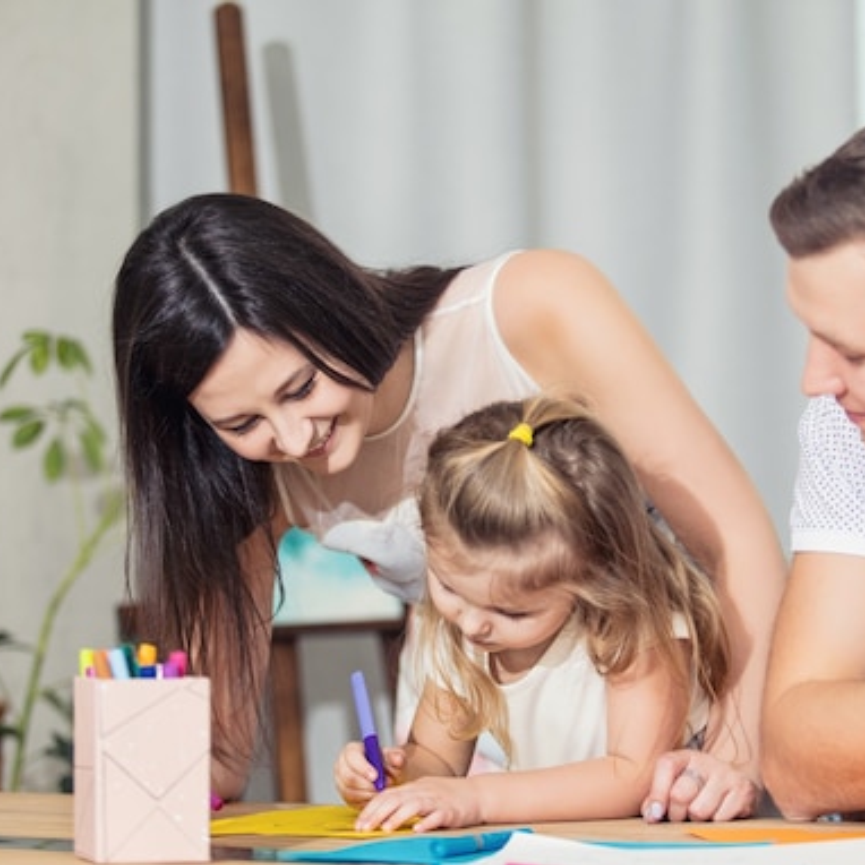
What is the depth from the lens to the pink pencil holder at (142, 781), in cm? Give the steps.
Edge pixels: (142, 679), (142, 863)
True span across the line of sight: about 10.9 cm
Apparent span = 863 - 679 = 184 px
Focal length: about 3200 px
Depth = focal length * true span / apparent span = 3200 * 10.9 / 184 = 189.6 cm
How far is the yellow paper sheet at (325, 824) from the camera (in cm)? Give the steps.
Edge pixels: (210, 824), (416, 824)
True span across the line of sight: about 13.6 cm
Apparent span = 416 - 210 = 206 px
Depth = focal length * true span / apparent span = 3200 * 13.6 / 206 = 211.3 cm
